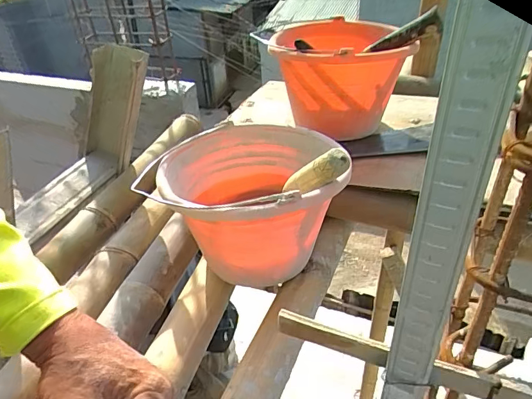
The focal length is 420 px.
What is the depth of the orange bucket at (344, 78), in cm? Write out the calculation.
Edges: (267, 47), (419, 47)
Real size ≈ 26.2 cm
Apparent size = 419 − 267 = 152 px
Depth = focal length × real size / apparent size = 420 × 26.2 / 152 = 72.4 cm
